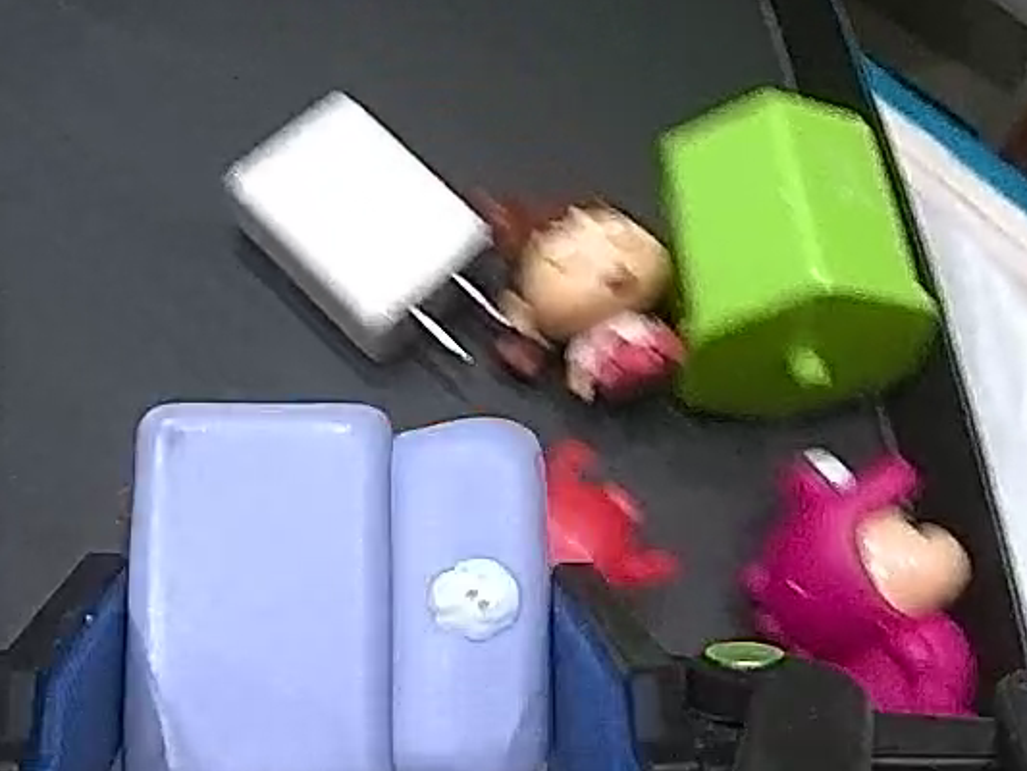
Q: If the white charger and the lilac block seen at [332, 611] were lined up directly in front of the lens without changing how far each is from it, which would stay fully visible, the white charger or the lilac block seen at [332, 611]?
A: the lilac block
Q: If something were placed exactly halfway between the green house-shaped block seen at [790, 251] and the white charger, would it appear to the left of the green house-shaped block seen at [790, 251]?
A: yes
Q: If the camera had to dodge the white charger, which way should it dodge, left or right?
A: right
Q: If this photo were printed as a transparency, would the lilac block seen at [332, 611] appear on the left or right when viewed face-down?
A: right
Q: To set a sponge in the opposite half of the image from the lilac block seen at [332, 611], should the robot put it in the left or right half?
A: right
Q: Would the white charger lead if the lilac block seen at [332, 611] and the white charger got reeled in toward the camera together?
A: no
